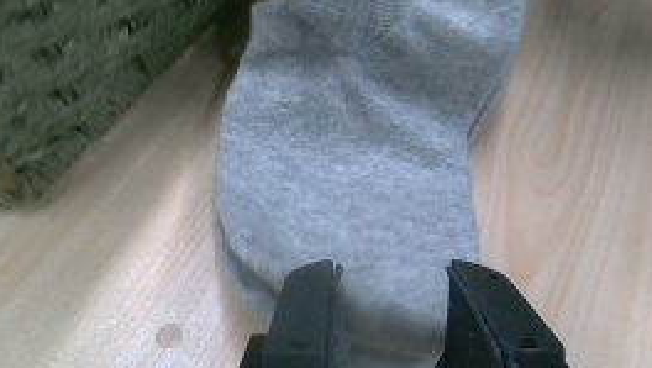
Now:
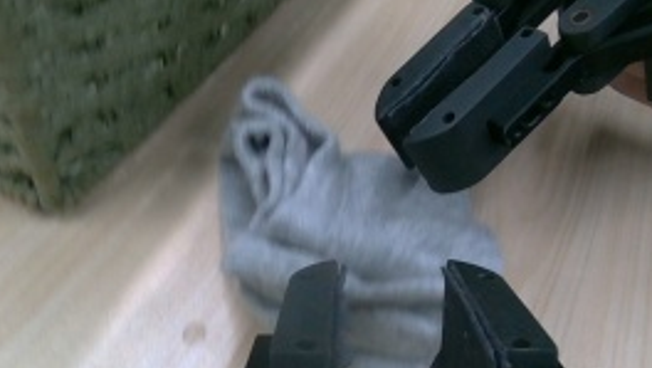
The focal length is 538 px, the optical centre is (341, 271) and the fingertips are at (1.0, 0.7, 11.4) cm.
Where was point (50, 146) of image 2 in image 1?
out of view
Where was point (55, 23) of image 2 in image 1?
out of view
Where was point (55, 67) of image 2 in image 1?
out of view
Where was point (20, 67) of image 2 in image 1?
out of view
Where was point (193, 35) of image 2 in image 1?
[164, 2]
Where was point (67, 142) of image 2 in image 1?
[18, 126]
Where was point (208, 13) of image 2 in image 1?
out of view
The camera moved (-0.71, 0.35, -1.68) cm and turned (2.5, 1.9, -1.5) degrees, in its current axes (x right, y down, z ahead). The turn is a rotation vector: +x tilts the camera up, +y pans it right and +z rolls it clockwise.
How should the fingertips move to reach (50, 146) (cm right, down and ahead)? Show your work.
In image 1: out of view, so can't triangulate
Estimated depth ≈ 13.6 cm
Right of the camera = (x - centre x) × depth / focal length = (50 - 341) × 13.6 / 538 = -7.4 cm
Down from the camera = (y - centre y) × depth / focal length = (146 - 271) × 13.6 / 538 = -3.2 cm
Offset = (right, down, depth) - fingertips = (-7.4, -3.2, 13.6) - (1.0, 0.7, 11.4) = (-8.4, -3.9, 2.2) cm
Would closing now pinch that exact spot? no
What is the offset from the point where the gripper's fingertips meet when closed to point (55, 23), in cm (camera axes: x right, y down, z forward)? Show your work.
In image 1: out of view, so can't triangulate
Estimated depth ≈ 12.0 cm
Right of the camera = (x - centre x) × depth / focal length = (55 - 341) × 12.0 / 538 = -6.4 cm
Down from the camera = (y - centre y) × depth / focal length = (23 - 271) × 12.0 / 538 = -5.5 cm
Offset = (right, down, depth) - fingertips = (-6.4, -5.5, 12.0) - (1.0, 0.7, 11.4) = (-7.4, -6.2, 0.6) cm
Would closing now pinch that exact spot? no
